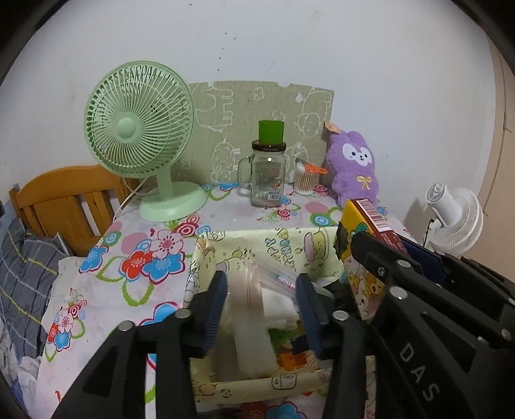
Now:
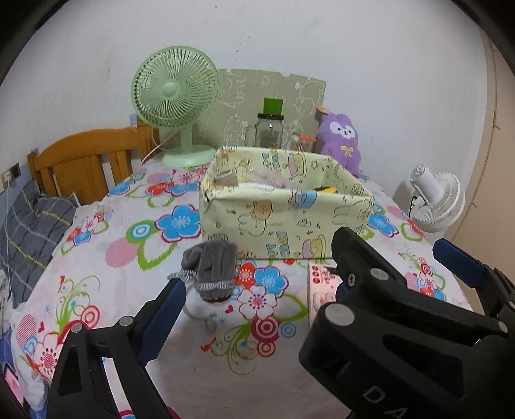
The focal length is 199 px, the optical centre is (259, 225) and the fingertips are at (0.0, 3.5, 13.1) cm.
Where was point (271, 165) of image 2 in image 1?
[279, 253]
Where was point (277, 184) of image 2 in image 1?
[292, 287]
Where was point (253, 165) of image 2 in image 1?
[253, 254]
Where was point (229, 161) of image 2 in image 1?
[216, 253]
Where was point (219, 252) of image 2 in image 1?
out of view
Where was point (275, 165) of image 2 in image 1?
[285, 251]
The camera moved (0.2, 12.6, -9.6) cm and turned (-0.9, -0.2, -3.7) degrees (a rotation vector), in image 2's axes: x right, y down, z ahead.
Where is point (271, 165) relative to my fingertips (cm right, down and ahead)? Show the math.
Match in image 1: (279, 253)
Lens distortion: small
Without the rotation = (279, 253) rotated by (0.9, 0.2, 3.7) degrees = (278, 251)
Disparity in y = 251 - 165 = 86 px
Pixels from centre = 251 - 225 = 26 px
Depth = (focal length * move down - pixels from centre * move ahead) / disparity = (199 * 12.6 - 26 * (-9.6)) / 86 = (2507.4 - (-249.6)) / 86 = 2757 / 86 = 32.1 cm
Right of the camera ≈ 1.9 cm
Down from the camera ≈ -9.9 cm
From the fingertips = (right, down, depth) - fingertips = (1.9, -9.9, 32.1) - (0.0, 3.5, 13.1) = (1.9, -13.4, 19.0) cm
Is that point where the fingertips would close? no
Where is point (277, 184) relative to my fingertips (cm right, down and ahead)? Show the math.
Match in image 1: (292, 287)
Lens distortion: small
Without the rotation = (292, 287) rotated by (0.9, 0.2, 3.7) degrees = (289, 286)
Disparity in y = 286 - 184 = 102 px
Pixels from centre = 286 - 225 = 61 px
Depth = (focal length * move down - pixels from centre * move ahead) / disparity = (199 * 12.6 - 61 * (-9.6)) / 102 = (2507.4 - (-585.6)) / 102 = 3093 / 102 = 30.3 cm
Right of the camera = (x - centre x) * depth / focal length = (277 - 259) * 30.3 / 199 = 2.7 cm
Down from the camera = (y - centre y) * depth / focal length = (184 - 225) * 30.3 / 199 = -6.2 cm
From the fingertips = (right, down, depth) - fingertips = (2.7, -6.2, 30.3) - (0.0, 3.5, 13.1) = (2.7, -9.7, 17.2) cm
Is that point where the fingertips would close? no
